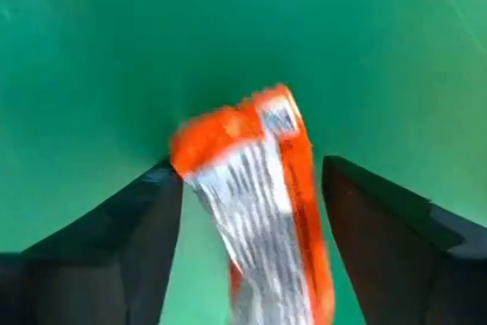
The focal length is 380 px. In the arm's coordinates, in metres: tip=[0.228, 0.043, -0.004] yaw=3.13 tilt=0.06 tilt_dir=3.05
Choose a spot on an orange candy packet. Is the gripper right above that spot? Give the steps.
Orange candy packet: pixel (256, 195)
Spot straight below the gripper: (261, 177)
Error right in the picture: about -0.004 m
Error up in the picture: about 0.004 m
Picture right, in the arm's axes = (cos(yaw), sin(yaw)) = (cos(3.13), sin(3.13)) = (-1.000, 0.012)
Picture up, in the arm's axes = (-sin(yaw), cos(yaw)) = (-0.012, -1.000)
Move = error right * picture right + error up * picture up = -0.004 * (-1.000, 0.012) + 0.004 * (-0.012, -1.000) = (0.004, -0.004) m
New position = tip + move = (0.228, 0.043) + (0.004, -0.004) = (0.232, 0.039) m
Distance to move = sqrt(0.004^2 + (-0.004)^2) = 0.006 m
Lined up (within 0.02 m)? 0.006 < 0.02, so yes
